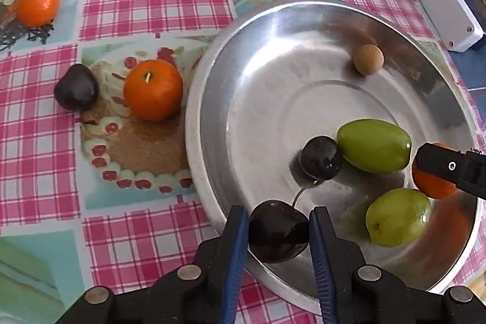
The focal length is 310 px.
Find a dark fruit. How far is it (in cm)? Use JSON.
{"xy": [279, 229], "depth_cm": 11.7}
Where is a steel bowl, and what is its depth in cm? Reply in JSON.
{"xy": [276, 82], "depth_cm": 22.0}
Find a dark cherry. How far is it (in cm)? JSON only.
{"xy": [76, 91], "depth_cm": 15.2}
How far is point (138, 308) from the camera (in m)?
0.066
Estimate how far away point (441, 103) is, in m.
0.246
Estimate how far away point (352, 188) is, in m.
0.207
